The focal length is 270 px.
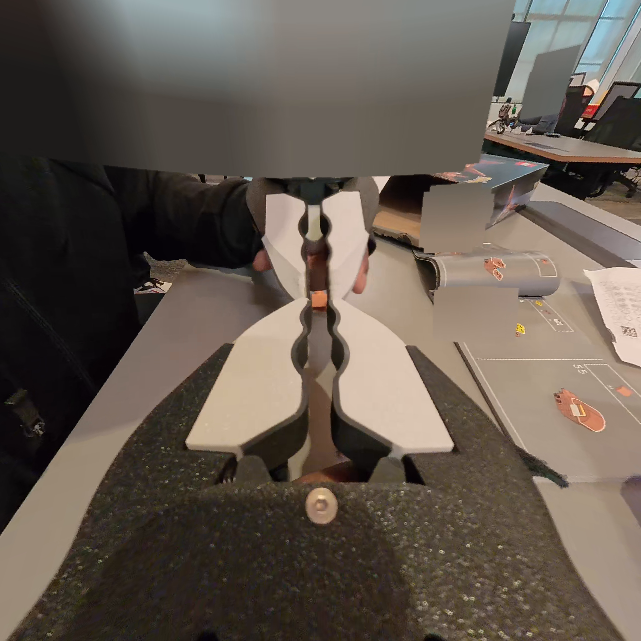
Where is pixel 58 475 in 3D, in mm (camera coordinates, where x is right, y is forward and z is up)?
(-157, 161, -93)

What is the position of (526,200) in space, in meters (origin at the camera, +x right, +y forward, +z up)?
(0.385, 0.503, 0.225)

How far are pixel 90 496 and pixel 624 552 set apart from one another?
291 mm

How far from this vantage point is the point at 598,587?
0.427 feet

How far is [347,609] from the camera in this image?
0.039 meters

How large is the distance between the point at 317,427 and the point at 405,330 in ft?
0.434

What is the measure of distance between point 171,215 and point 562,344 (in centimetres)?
43.5

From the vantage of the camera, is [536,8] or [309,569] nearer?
[309,569]

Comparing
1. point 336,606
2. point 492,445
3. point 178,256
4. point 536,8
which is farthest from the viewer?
point 536,8

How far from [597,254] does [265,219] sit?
0.496 metres

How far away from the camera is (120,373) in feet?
0.713

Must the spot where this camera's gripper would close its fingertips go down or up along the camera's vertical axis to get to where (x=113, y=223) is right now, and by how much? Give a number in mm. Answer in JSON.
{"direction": "up", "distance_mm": 80}

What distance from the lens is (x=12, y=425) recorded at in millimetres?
153

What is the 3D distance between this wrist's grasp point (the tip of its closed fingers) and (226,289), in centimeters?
19.8

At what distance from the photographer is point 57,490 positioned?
155 millimetres

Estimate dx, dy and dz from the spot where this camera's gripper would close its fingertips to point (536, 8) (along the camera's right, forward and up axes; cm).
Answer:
(360.8, 435.1, 521.1)

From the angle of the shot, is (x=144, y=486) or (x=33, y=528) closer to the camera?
(x=144, y=486)

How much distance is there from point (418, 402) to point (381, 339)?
29mm

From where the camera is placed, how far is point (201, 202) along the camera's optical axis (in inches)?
12.22

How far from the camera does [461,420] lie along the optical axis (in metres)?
0.070

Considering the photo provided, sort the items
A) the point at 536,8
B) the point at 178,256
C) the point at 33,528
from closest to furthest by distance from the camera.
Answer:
the point at 33,528 → the point at 178,256 → the point at 536,8

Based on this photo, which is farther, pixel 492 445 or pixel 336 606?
pixel 492 445

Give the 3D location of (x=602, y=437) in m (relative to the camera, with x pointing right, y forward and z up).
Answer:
(0.194, 0.185, -0.080)

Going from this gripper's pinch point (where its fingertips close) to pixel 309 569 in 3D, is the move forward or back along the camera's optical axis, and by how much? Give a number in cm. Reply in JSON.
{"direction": "back", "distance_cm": 10.2}

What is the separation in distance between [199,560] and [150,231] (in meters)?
0.383

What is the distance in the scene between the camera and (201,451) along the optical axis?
0.062m

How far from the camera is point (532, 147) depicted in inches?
75.86
